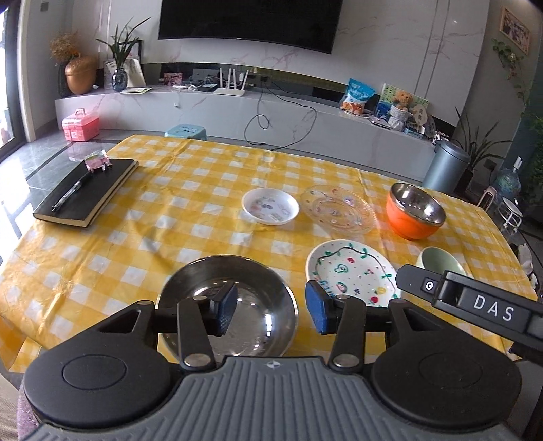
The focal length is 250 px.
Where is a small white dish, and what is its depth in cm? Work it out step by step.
Position in the image: (270, 206)
Edges: (241, 202), (299, 211)
Size in pixels = √((299 - 241)² + (211 - 202)²) = 59 px
Real size ≈ 10.0 cm
Distance = focal length · real size / size in pixels = 250 · 10.0 / 59 = 42.4 cm
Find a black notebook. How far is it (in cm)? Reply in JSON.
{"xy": [85, 191], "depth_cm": 36.4}
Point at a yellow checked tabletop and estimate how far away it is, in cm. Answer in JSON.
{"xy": [176, 210], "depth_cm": 40.1}
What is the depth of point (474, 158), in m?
1.49
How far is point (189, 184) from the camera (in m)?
0.46
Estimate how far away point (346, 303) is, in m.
0.10
